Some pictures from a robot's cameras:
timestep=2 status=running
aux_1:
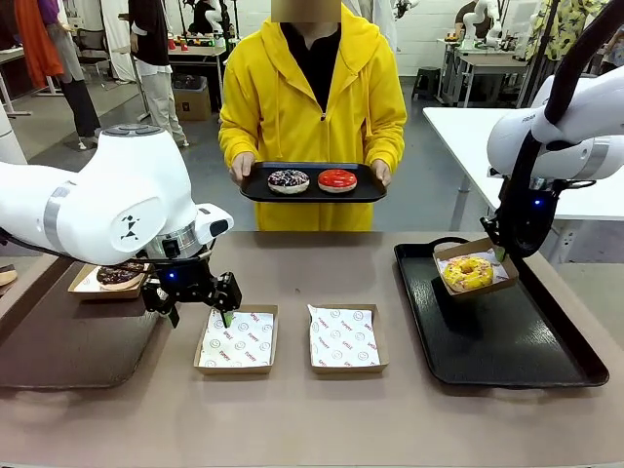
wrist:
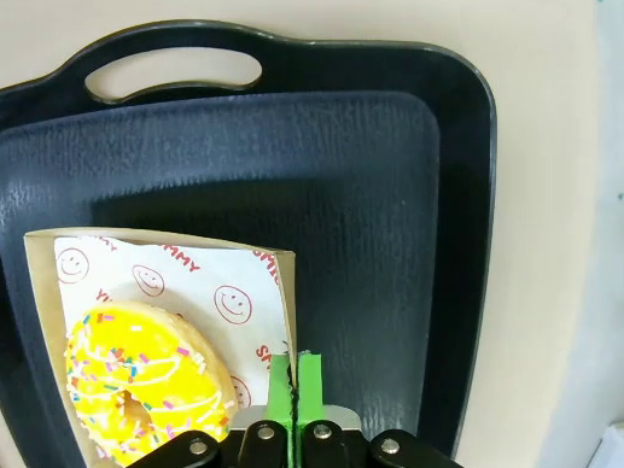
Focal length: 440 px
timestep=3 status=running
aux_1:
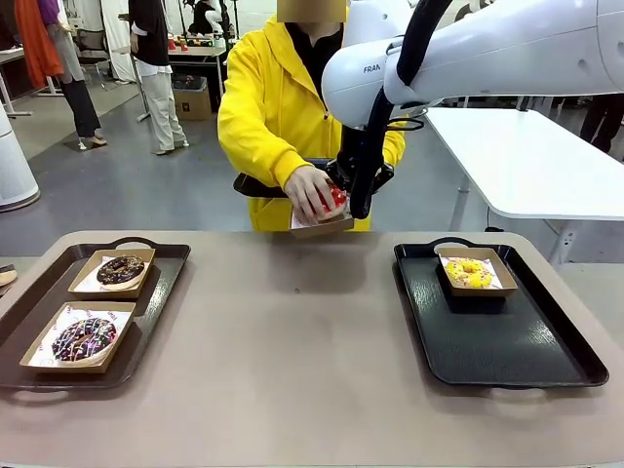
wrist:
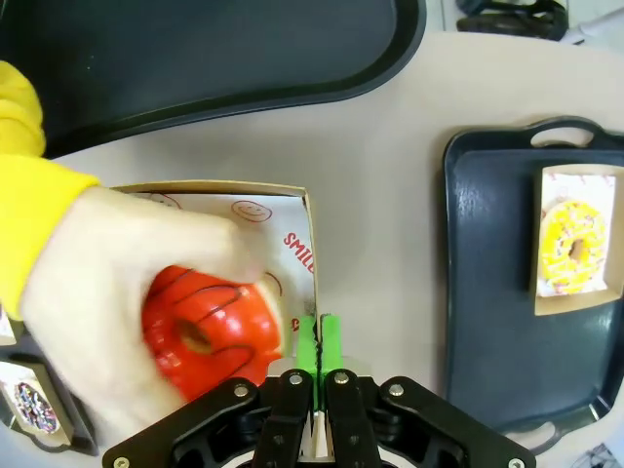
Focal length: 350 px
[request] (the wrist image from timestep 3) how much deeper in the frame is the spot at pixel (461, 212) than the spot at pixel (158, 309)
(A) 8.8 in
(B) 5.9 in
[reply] (B)
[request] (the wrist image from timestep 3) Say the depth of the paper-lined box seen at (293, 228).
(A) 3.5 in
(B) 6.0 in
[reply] (B)
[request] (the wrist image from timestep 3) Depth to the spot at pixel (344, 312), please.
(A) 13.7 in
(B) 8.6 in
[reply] (A)
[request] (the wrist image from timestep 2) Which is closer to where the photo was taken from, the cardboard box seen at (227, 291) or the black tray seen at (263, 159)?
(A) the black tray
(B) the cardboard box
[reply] (B)
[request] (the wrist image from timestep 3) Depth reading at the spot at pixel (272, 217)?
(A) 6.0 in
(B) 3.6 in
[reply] (A)
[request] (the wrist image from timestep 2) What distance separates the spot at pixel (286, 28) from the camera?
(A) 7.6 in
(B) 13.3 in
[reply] (A)
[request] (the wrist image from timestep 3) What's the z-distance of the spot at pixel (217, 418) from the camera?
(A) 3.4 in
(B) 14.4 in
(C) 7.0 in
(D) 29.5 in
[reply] (A)
